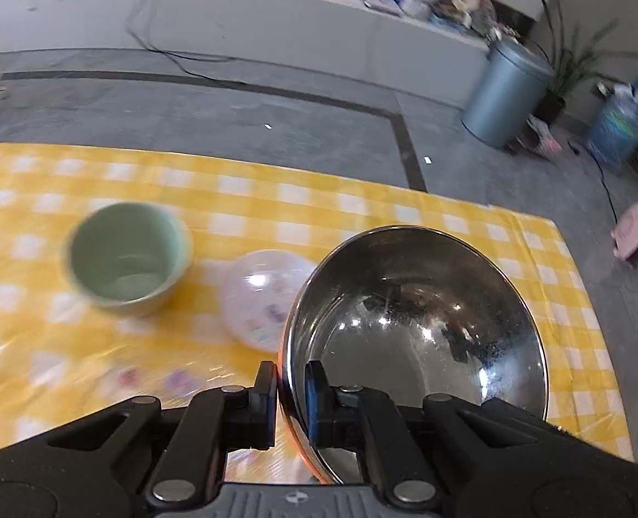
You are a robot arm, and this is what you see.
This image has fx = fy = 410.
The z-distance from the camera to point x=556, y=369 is 375mm.
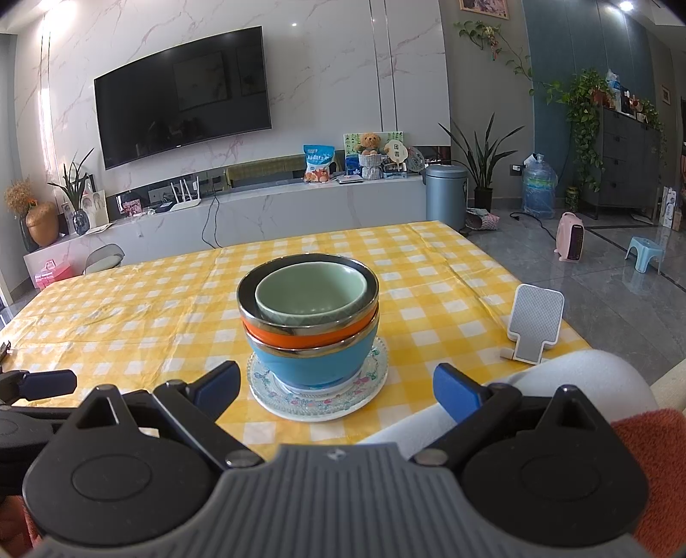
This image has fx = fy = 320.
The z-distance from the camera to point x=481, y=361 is 308mm.
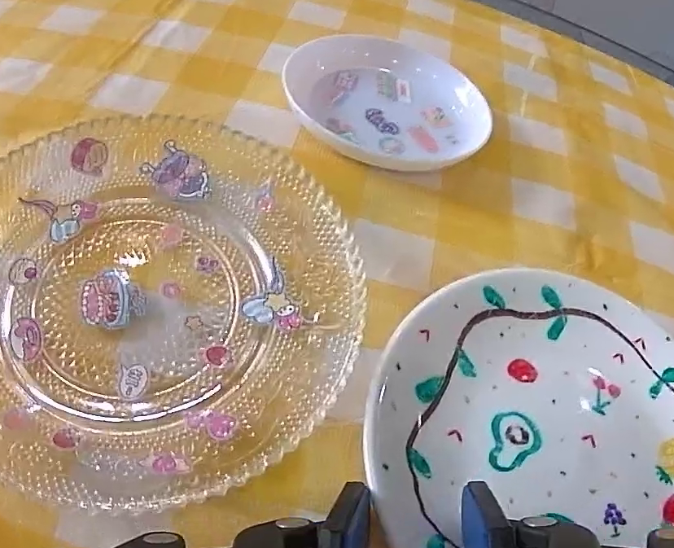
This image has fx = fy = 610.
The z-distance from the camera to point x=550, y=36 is 389mm.
